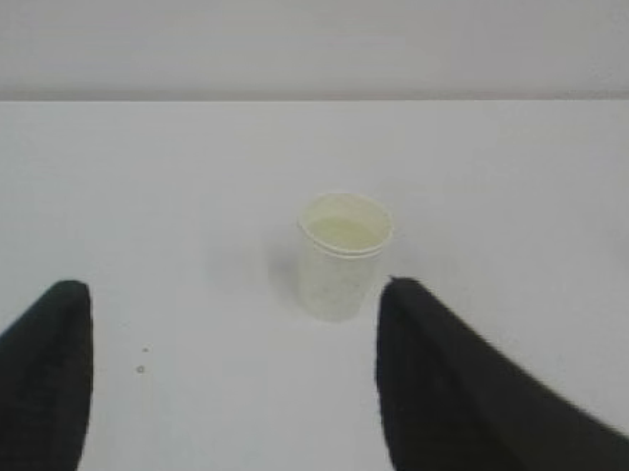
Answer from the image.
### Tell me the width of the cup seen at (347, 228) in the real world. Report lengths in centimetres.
about 6.3 centimetres

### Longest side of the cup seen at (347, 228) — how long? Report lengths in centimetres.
about 10.0 centimetres

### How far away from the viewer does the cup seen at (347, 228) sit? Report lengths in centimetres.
about 59.0 centimetres

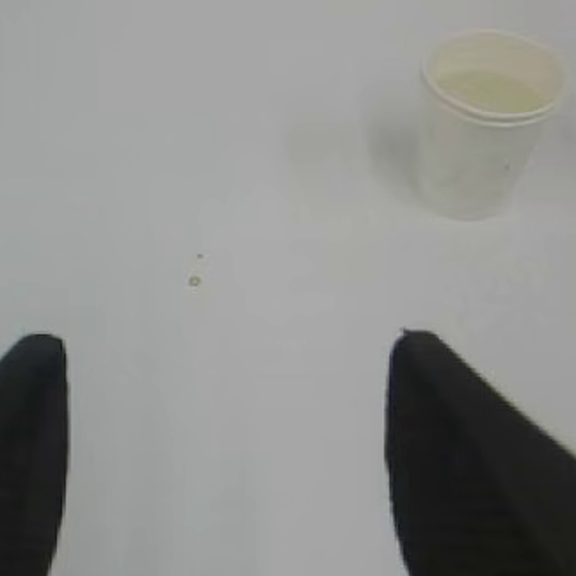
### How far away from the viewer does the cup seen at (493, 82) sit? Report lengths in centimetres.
about 49.7 centimetres

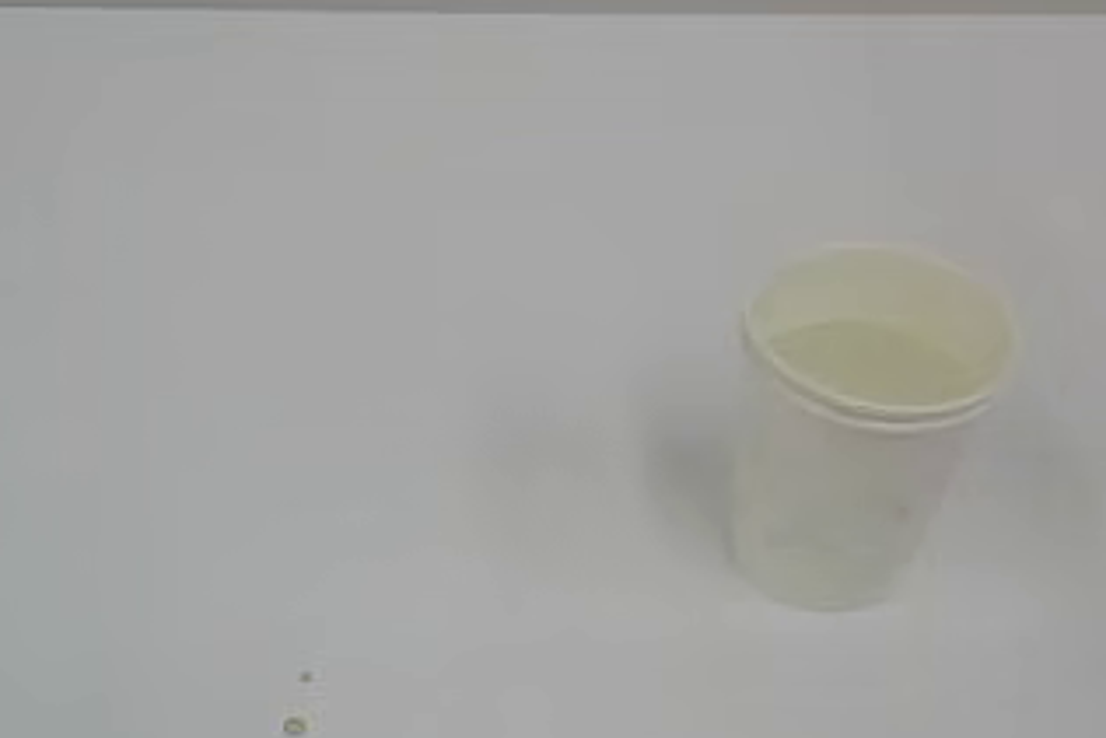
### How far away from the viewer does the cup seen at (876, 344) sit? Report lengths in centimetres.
about 50.4 centimetres

